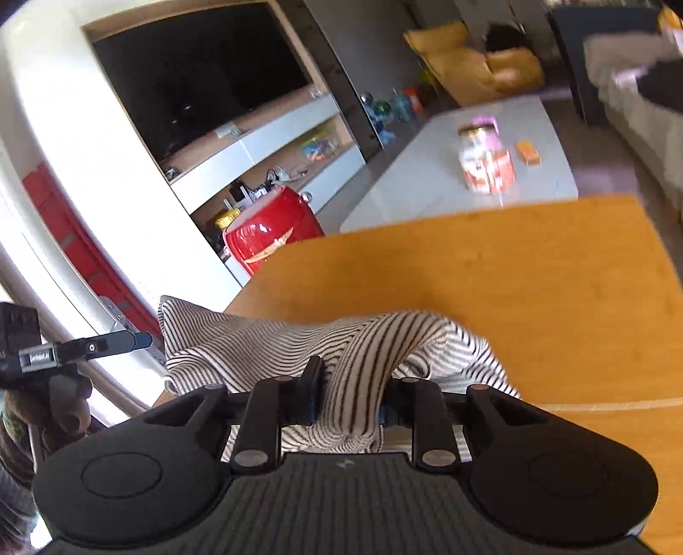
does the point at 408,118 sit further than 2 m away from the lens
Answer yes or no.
yes
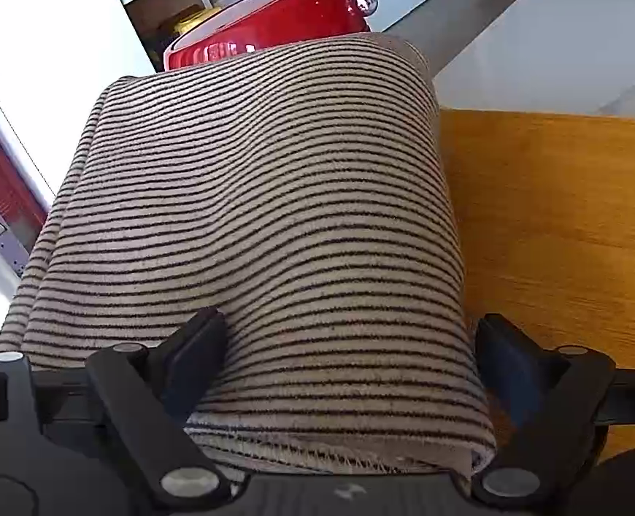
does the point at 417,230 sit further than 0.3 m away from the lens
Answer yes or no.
no
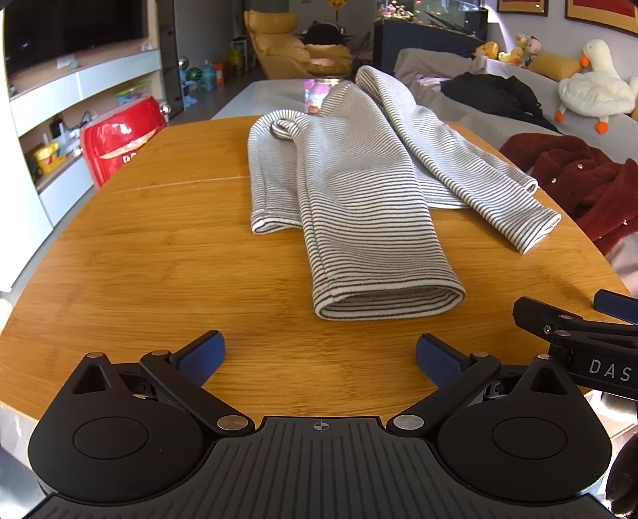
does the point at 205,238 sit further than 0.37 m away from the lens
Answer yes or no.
no
